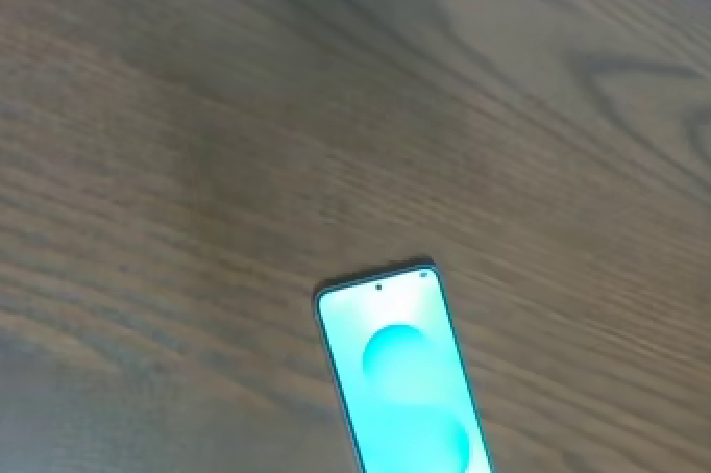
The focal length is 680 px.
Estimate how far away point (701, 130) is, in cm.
46.7
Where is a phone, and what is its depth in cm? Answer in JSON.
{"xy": [384, 321], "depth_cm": 35.3}
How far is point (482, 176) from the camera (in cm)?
39.3
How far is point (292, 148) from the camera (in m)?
0.349
